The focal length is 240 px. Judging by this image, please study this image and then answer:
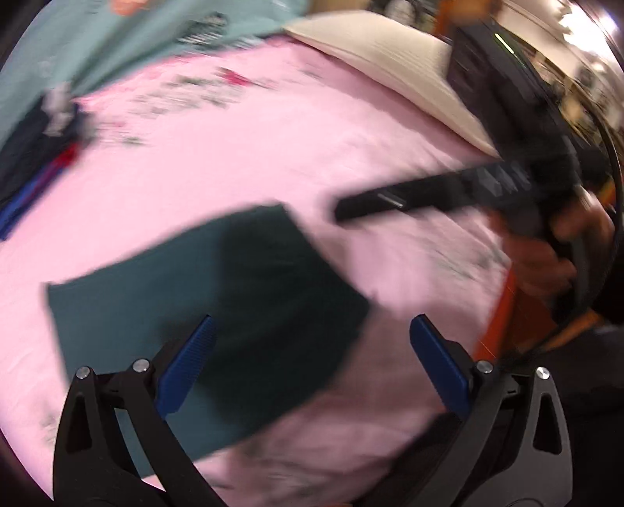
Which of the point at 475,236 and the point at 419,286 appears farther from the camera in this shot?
the point at 475,236

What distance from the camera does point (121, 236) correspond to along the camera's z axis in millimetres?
190

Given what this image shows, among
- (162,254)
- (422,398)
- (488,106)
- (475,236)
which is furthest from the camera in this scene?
(475,236)

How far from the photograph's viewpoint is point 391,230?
8.74 inches

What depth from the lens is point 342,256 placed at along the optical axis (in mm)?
202

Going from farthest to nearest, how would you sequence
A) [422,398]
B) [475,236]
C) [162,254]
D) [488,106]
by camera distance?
1. [475,236]
2. [162,254]
3. [422,398]
4. [488,106]

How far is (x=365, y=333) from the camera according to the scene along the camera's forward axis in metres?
0.166

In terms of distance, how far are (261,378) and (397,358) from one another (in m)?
0.098

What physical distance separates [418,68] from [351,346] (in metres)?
0.534

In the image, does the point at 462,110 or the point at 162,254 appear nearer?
the point at 162,254

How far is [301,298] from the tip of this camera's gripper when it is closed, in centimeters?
2.5

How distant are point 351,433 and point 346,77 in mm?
672

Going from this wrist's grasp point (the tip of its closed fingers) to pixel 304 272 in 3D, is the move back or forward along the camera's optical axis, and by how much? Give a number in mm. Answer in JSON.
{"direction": "forward", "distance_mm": 29}

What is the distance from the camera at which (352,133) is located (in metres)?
0.328

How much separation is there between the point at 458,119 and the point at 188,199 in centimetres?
47.7

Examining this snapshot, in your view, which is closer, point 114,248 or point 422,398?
point 422,398

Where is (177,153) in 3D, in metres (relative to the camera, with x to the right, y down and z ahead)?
(-0.170, -0.122, 0.256)

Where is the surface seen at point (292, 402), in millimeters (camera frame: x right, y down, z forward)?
(-11, 101, 134)

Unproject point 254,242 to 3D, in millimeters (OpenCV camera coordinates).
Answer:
(-39, -4, 164)

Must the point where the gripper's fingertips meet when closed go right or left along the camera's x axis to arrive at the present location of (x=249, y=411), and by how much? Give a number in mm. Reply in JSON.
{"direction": "left", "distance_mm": 39}

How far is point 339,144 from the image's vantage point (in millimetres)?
302

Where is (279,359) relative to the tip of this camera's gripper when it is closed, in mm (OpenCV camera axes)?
(-19, 37, 12)

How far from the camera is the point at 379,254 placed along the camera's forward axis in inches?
8.10

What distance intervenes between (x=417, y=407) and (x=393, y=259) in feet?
0.417

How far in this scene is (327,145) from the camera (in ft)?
0.972

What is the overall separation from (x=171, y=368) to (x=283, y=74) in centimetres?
58.8

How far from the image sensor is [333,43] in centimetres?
45.1
